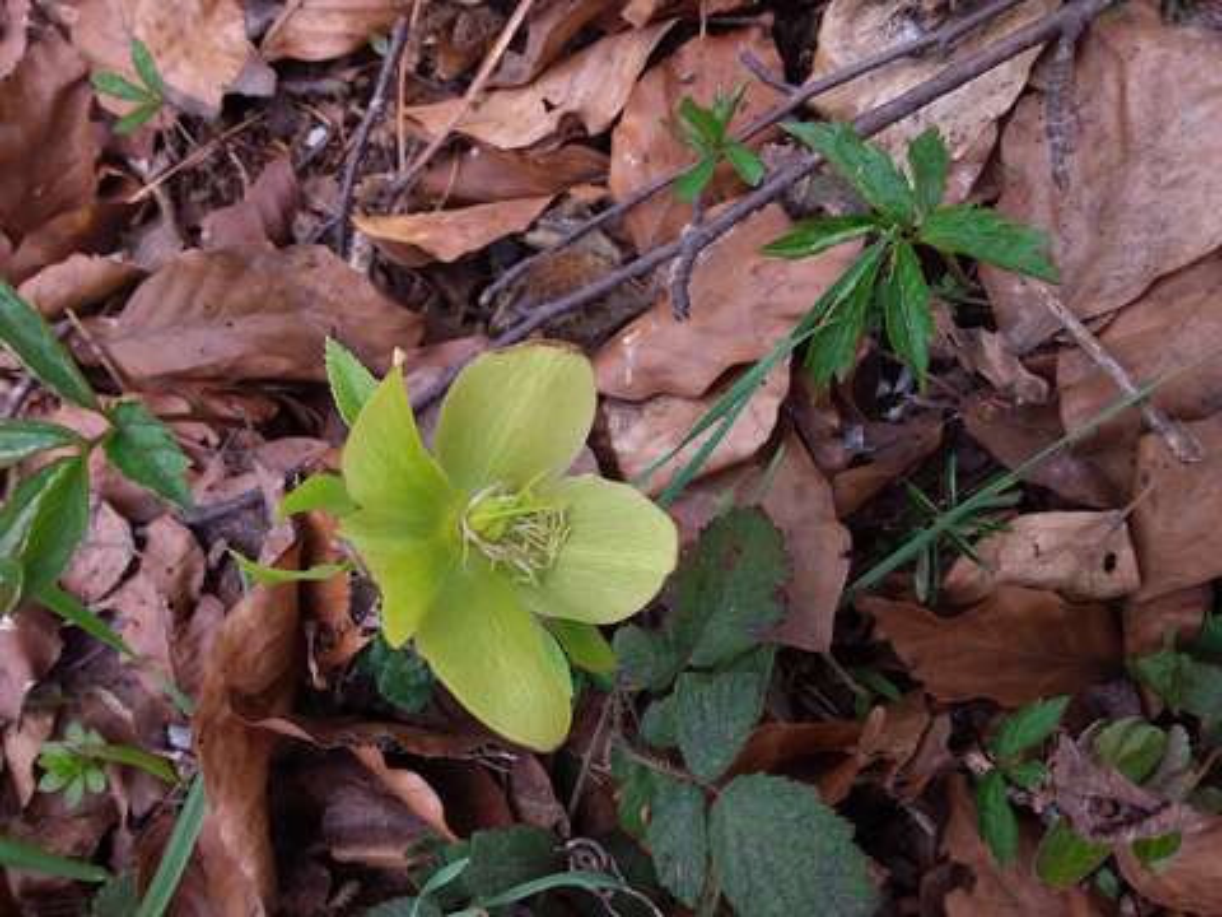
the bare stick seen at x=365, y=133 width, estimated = 0.003 m
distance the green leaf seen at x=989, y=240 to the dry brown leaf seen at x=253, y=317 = 0.145 m
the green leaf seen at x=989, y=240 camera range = 0.314 m
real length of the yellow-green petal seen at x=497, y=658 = 0.028 m
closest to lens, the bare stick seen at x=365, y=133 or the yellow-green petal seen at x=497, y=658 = The yellow-green petal
